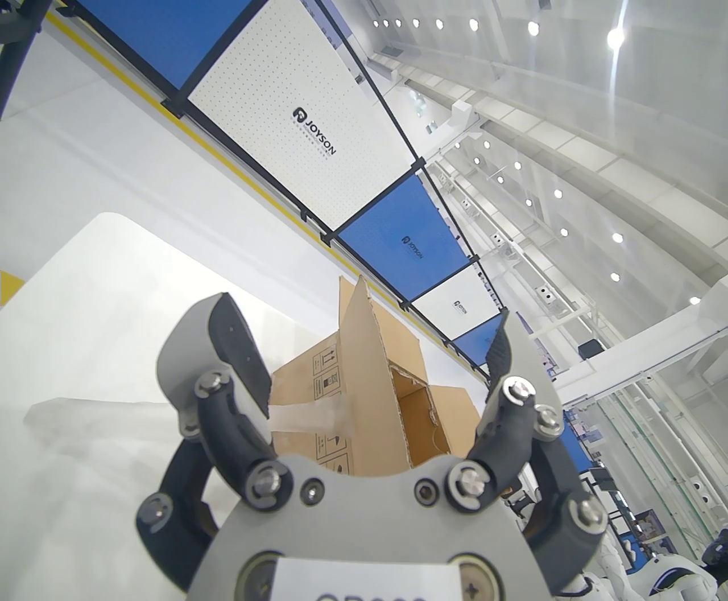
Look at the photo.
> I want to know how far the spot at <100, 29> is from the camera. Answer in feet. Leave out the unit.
4.4
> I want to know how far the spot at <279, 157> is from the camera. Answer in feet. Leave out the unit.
6.8
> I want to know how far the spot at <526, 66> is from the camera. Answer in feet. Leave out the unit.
24.0
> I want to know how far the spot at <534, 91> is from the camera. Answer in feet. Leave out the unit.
24.9
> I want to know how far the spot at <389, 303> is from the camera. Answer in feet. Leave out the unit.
10.7
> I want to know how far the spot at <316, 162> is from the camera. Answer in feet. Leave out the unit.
7.0
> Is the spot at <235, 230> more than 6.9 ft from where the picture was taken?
no
